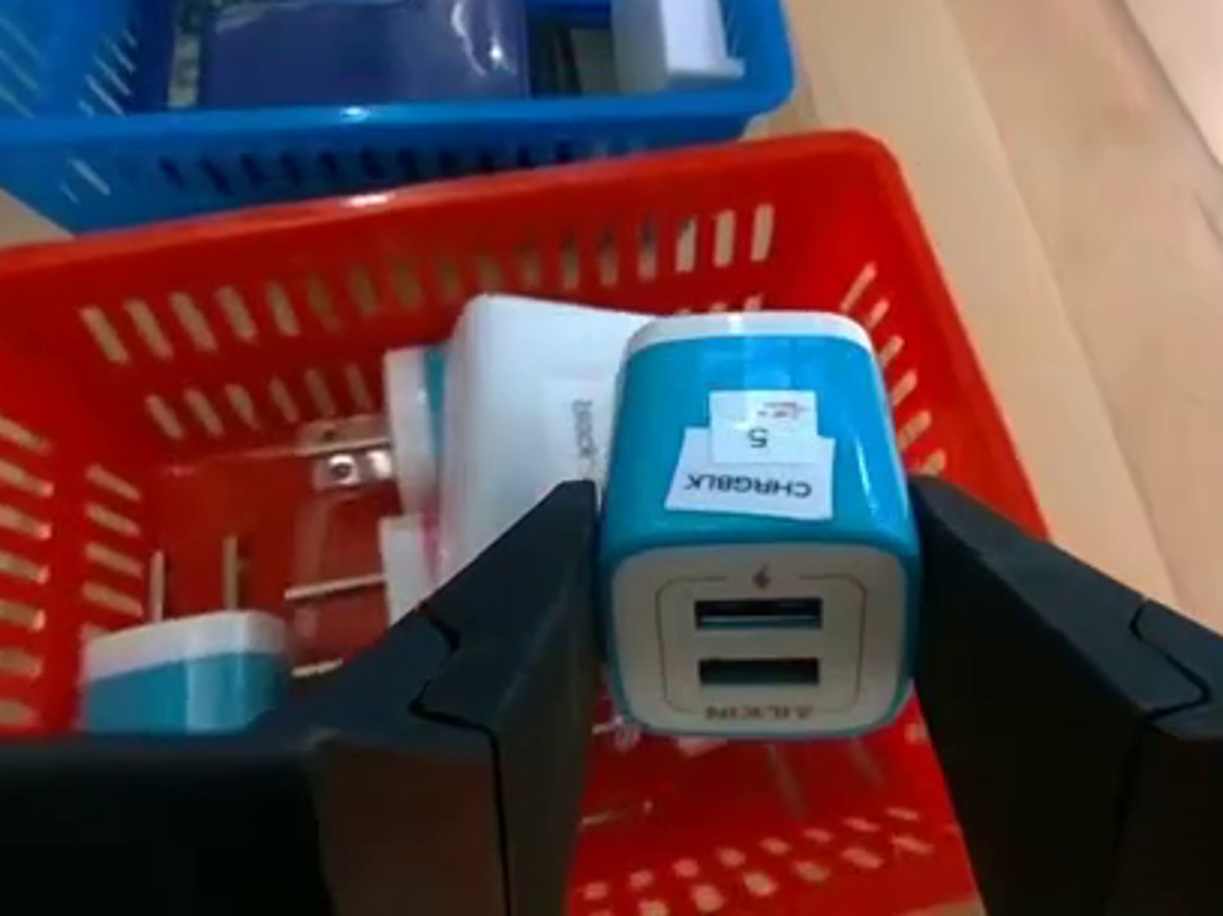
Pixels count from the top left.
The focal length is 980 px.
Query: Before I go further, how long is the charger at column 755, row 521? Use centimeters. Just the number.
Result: 4.4
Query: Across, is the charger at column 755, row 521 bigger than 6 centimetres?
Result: No
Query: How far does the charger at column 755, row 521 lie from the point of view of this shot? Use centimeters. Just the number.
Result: 8.9
